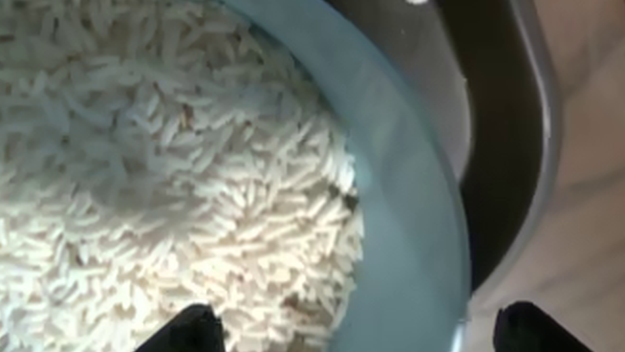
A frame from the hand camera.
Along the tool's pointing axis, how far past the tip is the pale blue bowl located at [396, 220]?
about 0.8 inches

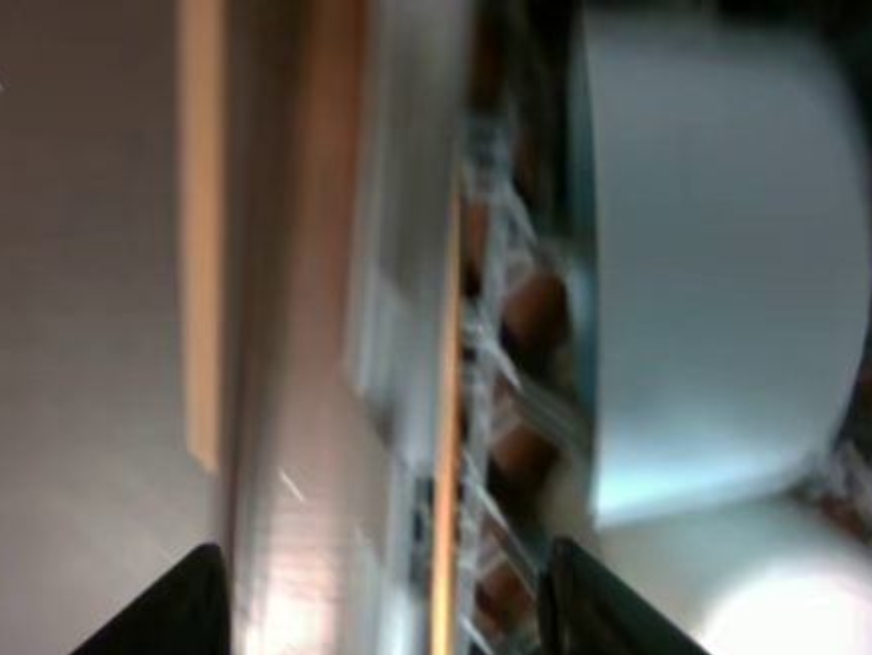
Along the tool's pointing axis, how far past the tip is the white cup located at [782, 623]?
about 1.6 inches

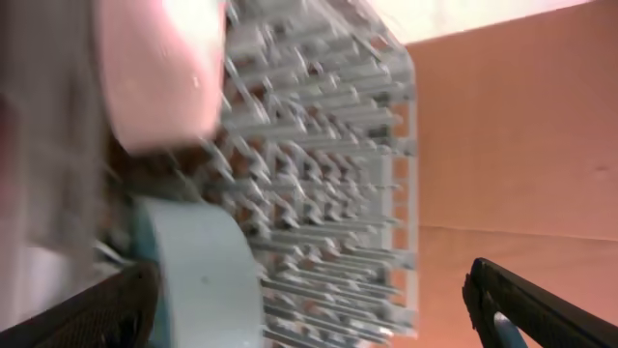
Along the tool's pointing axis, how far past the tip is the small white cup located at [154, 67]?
about 2.9 inches

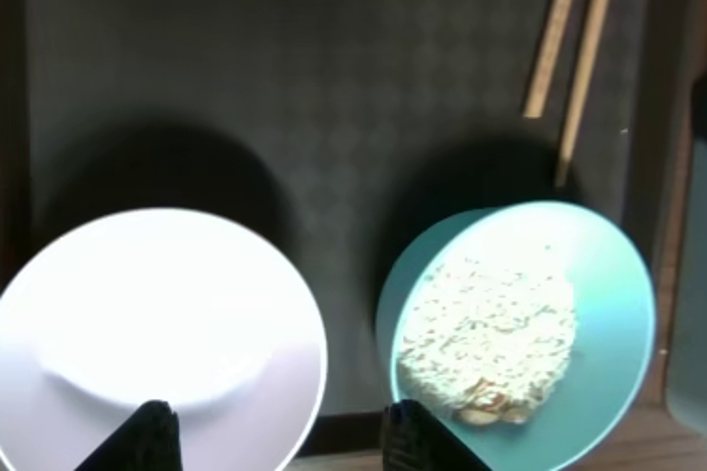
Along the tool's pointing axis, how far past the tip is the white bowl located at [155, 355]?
about 5.3 inches

